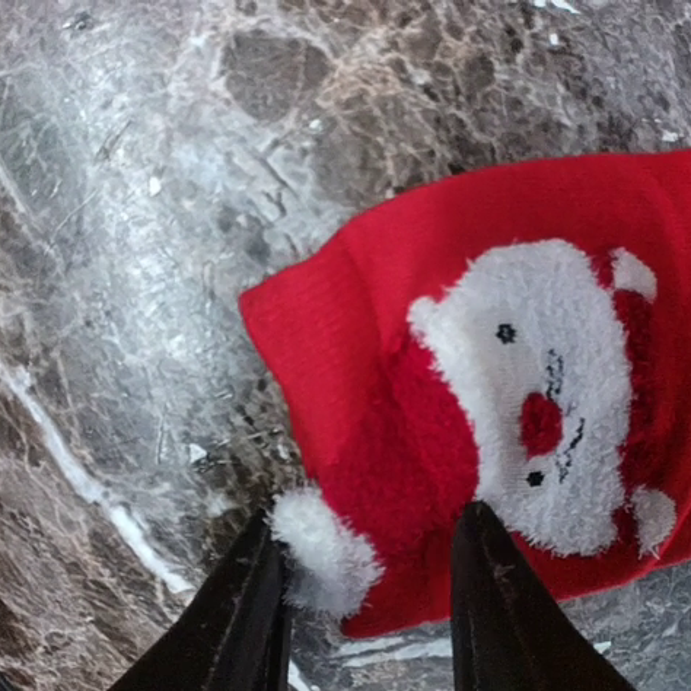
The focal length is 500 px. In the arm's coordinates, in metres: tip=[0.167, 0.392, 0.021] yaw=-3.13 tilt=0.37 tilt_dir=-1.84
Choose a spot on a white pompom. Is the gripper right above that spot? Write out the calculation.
White pompom: pixel (322, 551)
Going straight down, the gripper lands at: (375, 529)
Gap right in the picture ≈ -0.009 m
Gap up in the picture ≈ -0.002 m
Picture right, in the arm's axes = (cos(yaw), sin(yaw)) = (cos(-3.13), sin(-3.13)) = (-1.000, -0.012)
Picture up, in the arm's axes = (-sin(yaw), cos(yaw)) = (0.012, -1.000)
Move = gap right · picture right + gap up · picture up = -0.009 · (-1.000, -0.012) + (-0.002) · (0.012, -1.000) = (0.009, 0.002) m
New position = tip + move = (0.167, 0.392) + (0.009, 0.002) = (0.176, 0.394) m
Length of the move = √(0.009² + 0.002²) = 0.009 m
Lined up (within 0.02 m)? 0.009 < 0.02, so yes
